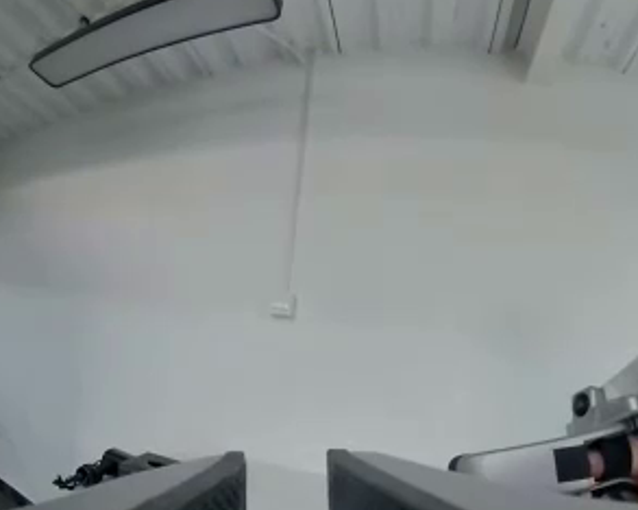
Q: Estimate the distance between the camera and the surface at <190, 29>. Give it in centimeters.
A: 103.7
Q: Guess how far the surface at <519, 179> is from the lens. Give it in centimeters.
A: 118.3
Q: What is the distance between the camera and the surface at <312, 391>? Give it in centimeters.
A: 107.3
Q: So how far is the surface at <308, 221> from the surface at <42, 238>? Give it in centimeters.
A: 164.8
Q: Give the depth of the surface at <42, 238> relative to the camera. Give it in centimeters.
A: 159.8
